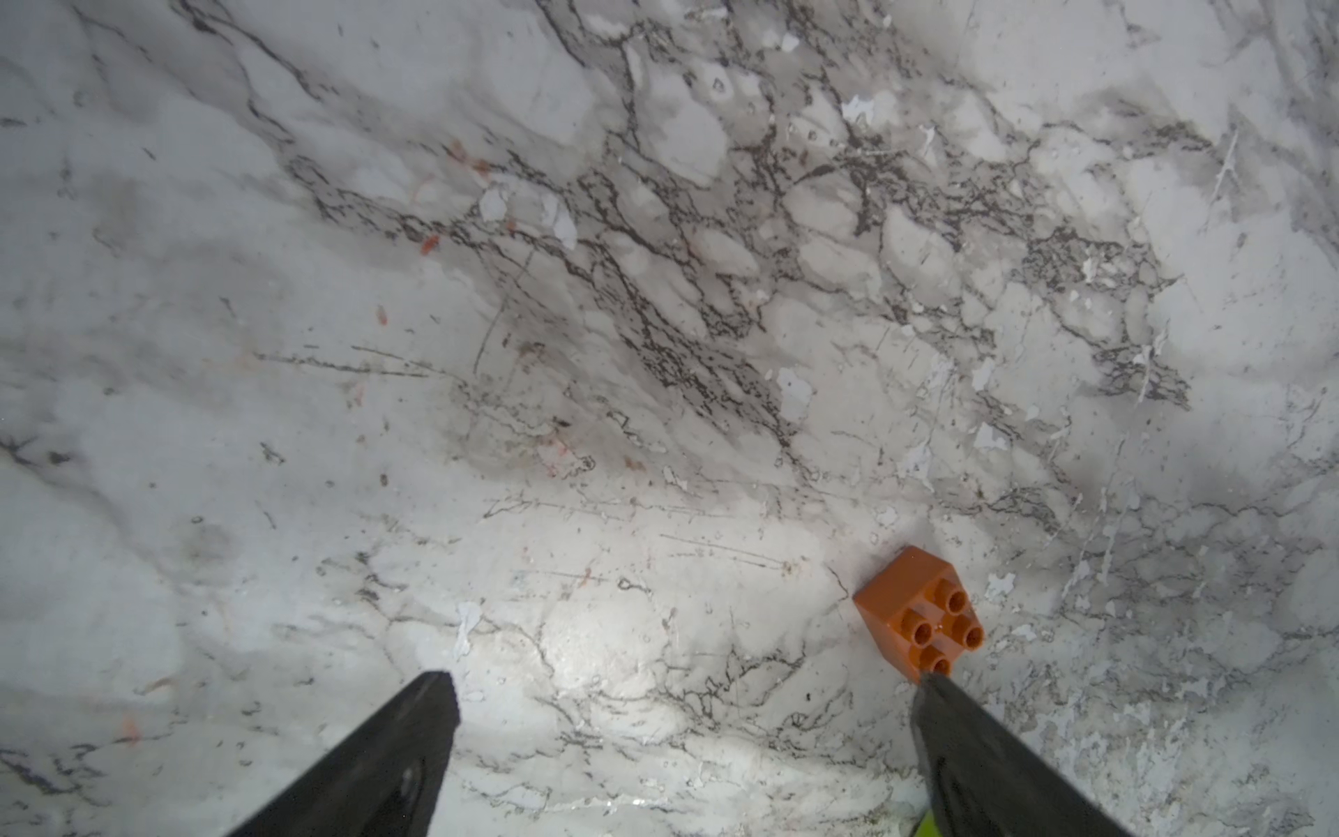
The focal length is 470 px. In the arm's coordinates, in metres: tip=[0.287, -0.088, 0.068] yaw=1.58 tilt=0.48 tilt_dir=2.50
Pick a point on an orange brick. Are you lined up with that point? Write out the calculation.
Orange brick: pixel (923, 623)
Going straight down, the gripper lands at: (620, 578)
Offset right in the image ≈ 0.097 m
Offset up in the image ≈ -0.018 m
Image right, in the arm's axes = (cos(yaw), sin(yaw)) = (cos(1.58), sin(1.58)) = (-0.009, 1.000)
Image up, in the arm's axes = (-sin(yaw), cos(yaw)) = (-1.000, -0.009)
Move = offset right × image right + offset up × image up = 0.097 × (-0.009, 1.000) + (-0.018) × (-1.000, -0.009) = (0.017, 0.097) m
New position = tip + move = (0.287, -0.088) + (0.017, 0.097) = (0.304, 0.009) m
Distance to move = √(0.017² + 0.097²) = 0.098 m
Lined up (within 0.02 m)? 0.098 ≥ 0.02, so no
